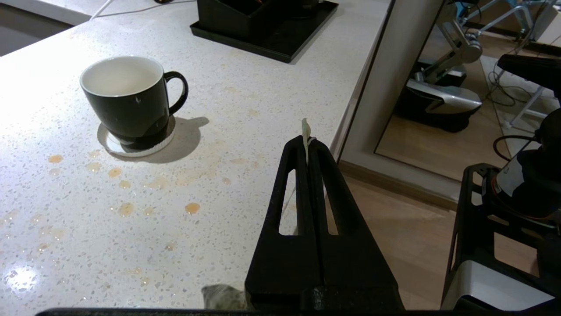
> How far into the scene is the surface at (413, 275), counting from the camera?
112.1 cm
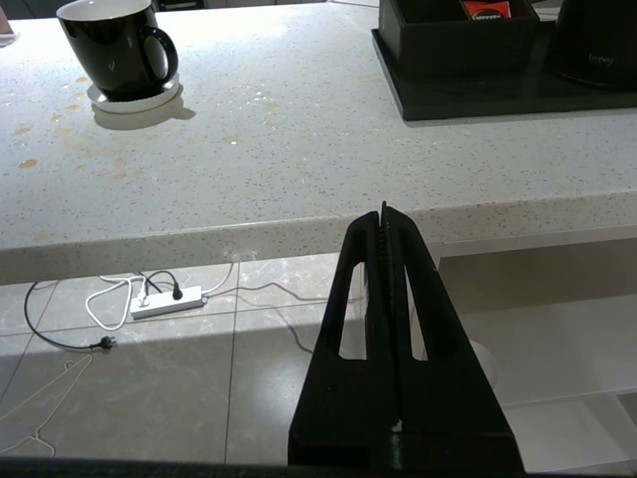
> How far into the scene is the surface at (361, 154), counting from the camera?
39.1 cm
